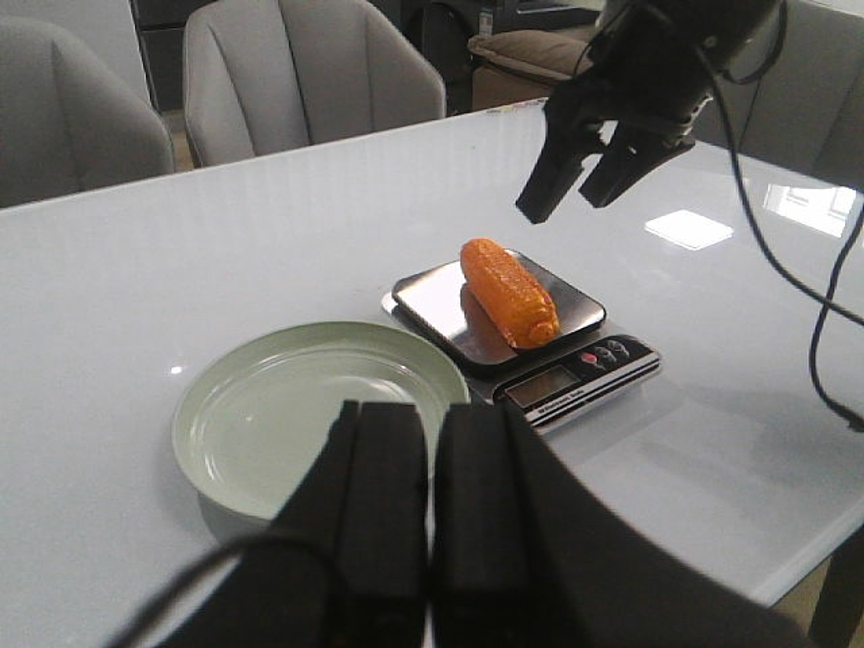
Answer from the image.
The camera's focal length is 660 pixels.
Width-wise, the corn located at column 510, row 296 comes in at 4.6cm.
